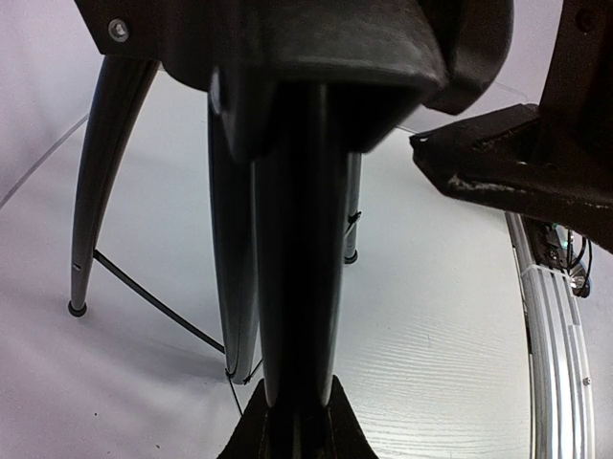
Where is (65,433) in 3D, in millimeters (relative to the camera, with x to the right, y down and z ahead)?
(-199, 180, 190)

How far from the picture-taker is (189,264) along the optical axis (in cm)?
31.9

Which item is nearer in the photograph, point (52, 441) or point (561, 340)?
point (52, 441)

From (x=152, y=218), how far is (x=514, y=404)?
459mm

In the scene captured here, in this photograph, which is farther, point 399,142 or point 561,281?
point 399,142

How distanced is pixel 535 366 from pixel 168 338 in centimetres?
41.1

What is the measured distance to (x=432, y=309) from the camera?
1.081 feet

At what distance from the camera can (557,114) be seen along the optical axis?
84 millimetres

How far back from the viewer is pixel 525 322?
0.333 metres

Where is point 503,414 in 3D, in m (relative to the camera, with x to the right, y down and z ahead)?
(0.219, 0.202, 0.257)

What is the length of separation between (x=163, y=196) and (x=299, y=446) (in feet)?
1.170

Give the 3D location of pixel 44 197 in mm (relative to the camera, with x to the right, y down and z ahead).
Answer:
(-329, -35, 336)

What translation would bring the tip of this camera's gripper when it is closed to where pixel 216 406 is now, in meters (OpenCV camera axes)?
(-0.067, 0.100, 0.145)

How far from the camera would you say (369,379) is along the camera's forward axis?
0.895ft

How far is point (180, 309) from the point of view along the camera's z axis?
0.288m

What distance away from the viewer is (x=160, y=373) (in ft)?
0.809

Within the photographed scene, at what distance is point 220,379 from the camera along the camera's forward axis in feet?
0.833

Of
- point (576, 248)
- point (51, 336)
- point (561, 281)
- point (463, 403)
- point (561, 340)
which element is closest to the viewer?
point (51, 336)

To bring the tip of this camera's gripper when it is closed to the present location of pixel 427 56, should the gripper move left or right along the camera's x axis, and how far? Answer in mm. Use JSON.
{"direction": "right", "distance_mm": 19}

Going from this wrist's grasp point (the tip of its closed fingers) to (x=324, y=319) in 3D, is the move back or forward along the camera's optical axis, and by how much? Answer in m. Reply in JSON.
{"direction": "back", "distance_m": 0.036}

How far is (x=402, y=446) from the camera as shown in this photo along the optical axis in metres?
0.234

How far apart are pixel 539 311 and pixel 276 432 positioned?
16.88 inches

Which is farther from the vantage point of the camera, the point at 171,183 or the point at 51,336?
the point at 171,183

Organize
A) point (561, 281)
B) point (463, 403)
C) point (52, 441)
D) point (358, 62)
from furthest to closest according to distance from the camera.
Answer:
point (561, 281)
point (463, 403)
point (52, 441)
point (358, 62)

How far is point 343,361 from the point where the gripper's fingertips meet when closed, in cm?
20.7

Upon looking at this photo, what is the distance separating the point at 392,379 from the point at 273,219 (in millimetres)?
285

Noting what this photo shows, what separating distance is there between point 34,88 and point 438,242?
606 millimetres
